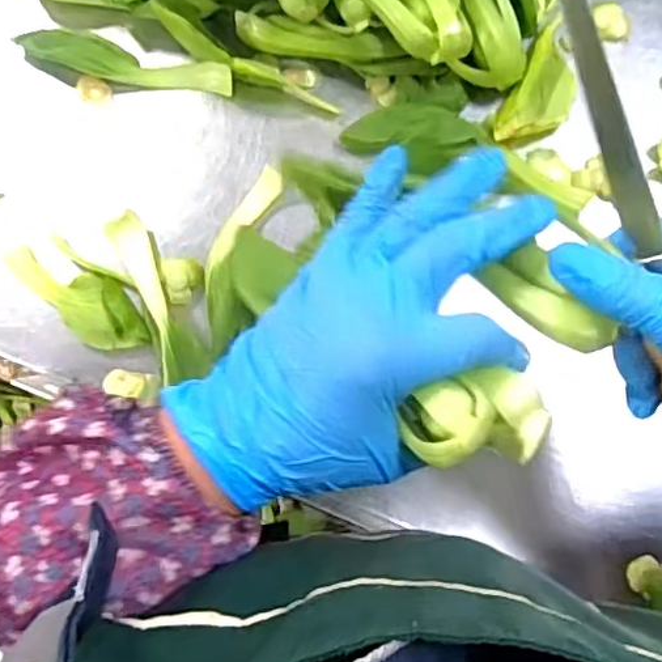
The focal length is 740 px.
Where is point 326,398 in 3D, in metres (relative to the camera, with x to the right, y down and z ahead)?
(-0.002, 0.025, 0.268)

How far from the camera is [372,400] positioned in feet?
0.877

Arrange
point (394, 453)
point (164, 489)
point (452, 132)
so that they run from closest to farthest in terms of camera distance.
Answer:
point (164, 489), point (394, 453), point (452, 132)

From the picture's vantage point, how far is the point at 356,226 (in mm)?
299

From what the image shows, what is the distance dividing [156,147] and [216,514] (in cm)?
31.1

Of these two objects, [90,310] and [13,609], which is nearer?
[13,609]

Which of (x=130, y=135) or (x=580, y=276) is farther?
(x=130, y=135)

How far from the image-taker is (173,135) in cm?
50.5

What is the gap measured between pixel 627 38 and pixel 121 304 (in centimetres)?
39.3

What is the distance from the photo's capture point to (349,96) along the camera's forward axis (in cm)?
51.4

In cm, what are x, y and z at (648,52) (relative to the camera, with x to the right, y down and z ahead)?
(22.2, -19.5, 51.2)

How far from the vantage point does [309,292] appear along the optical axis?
28.9 cm

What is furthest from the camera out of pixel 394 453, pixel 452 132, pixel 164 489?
pixel 452 132

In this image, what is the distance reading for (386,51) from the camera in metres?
0.487

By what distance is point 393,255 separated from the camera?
10.99 inches

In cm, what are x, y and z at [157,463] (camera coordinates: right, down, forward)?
(-6.3, 4.8, 26.6)

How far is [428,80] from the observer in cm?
50.8

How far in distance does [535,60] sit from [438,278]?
0.291 metres

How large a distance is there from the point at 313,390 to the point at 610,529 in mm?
276

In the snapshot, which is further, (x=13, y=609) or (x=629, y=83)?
(x=629, y=83)

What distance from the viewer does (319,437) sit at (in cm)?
27.3

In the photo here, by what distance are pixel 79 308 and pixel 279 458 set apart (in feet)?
0.865

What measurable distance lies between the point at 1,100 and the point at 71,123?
5.9 cm
